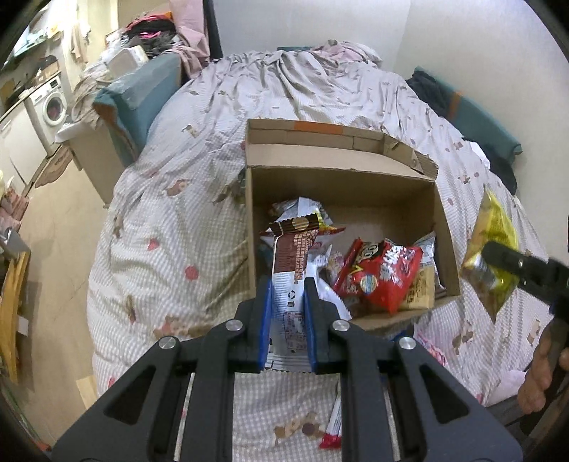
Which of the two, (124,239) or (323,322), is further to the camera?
(124,239)

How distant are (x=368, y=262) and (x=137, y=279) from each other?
0.338 metres

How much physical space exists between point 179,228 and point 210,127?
299 millimetres

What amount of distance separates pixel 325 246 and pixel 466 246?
348 mm

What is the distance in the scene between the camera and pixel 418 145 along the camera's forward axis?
0.562 meters

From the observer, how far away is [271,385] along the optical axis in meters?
0.207

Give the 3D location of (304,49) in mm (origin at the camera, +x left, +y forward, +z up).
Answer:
(-131, 1125, 1217)

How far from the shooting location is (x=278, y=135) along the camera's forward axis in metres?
0.381

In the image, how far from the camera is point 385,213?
0.361m

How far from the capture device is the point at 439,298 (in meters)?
0.242

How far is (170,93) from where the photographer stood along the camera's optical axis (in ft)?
1.703

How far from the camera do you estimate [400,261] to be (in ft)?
0.817

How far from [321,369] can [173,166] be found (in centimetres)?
44.5

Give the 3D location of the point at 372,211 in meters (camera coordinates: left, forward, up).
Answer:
(-0.149, 0.357, 0.028)

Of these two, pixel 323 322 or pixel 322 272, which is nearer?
pixel 323 322

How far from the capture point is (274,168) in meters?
0.238

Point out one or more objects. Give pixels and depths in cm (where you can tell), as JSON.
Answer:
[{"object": "red bag", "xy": [377, 278], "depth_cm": 25.0}, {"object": "checked quilt", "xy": [170, 226], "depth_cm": 32.5}, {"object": "open cardboard box", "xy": [354, 167], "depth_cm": 25.7}, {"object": "yellow bag", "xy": [494, 227]}]

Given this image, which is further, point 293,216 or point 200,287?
point 200,287
